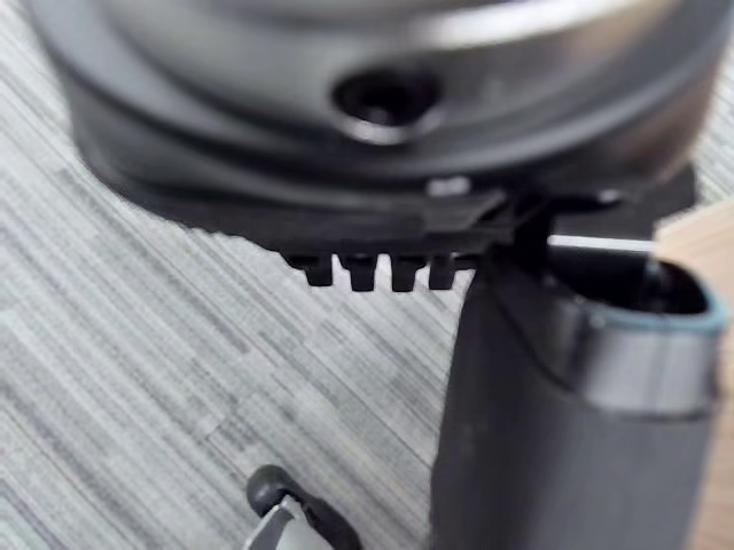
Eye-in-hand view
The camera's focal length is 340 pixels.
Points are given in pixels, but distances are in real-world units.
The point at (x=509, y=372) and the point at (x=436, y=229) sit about 2.6 cm from each other.
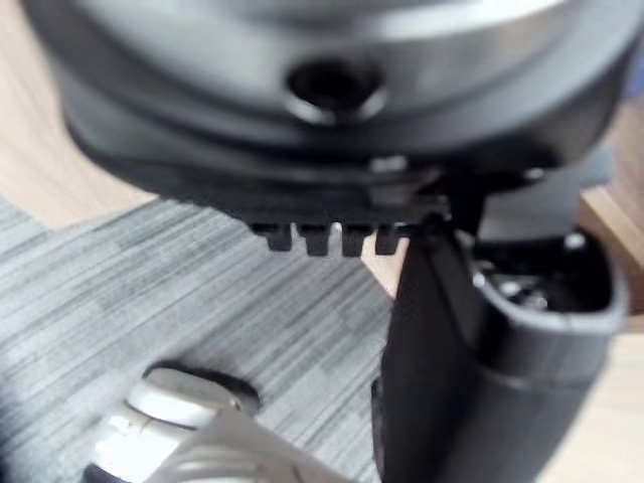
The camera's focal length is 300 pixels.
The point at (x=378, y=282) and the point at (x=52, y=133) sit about 55.4 cm from each other.
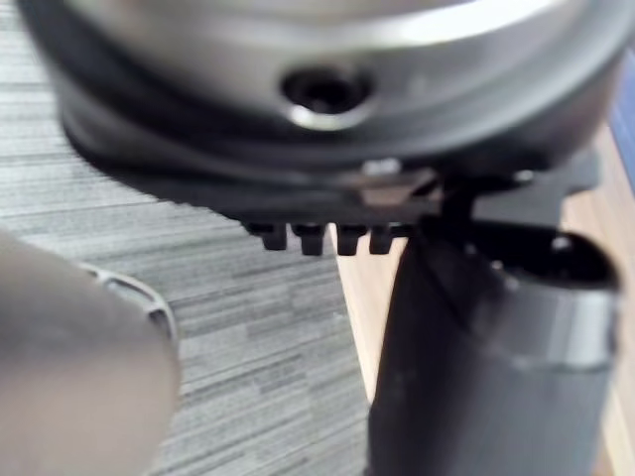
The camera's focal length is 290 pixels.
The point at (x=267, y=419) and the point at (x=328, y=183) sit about 59.9 cm from each other.
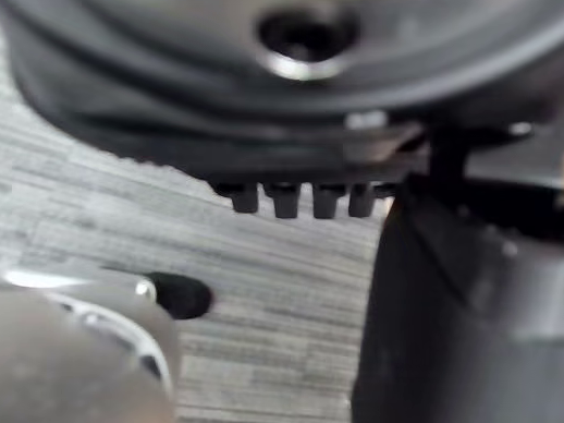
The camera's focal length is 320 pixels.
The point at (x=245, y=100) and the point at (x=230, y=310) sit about 55.3 cm from each other.
